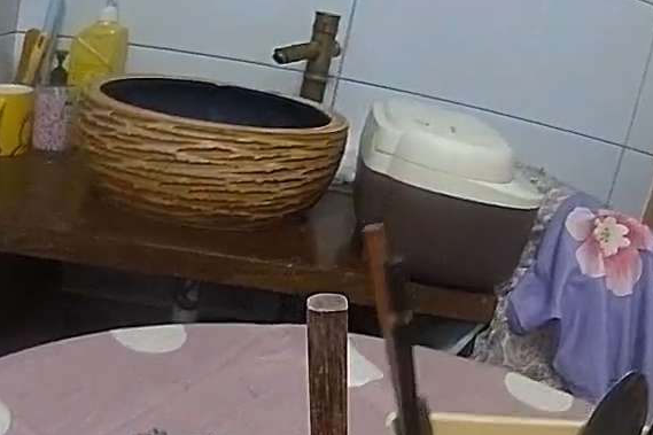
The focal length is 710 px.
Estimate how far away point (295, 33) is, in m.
1.169
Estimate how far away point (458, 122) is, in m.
0.912
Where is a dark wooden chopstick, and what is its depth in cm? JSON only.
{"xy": [326, 371], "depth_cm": 11.0}
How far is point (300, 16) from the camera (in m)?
1.157
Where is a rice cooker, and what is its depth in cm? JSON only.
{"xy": [444, 187], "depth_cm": 79.4}
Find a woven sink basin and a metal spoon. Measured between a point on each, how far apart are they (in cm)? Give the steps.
Woven sink basin: at (215, 153), depth ≈ 81.0 cm
Metal spoon: at (611, 428), depth ≈ 30.8 cm
Difference in the image plane ≈ 34.9 cm
Depth difference = 81.0 - 30.8 = 50.2 cm
Straight-line distance = √(difference in the image plane² + depth difference²) = √(34.9² + 50.2²) = 61.1 cm
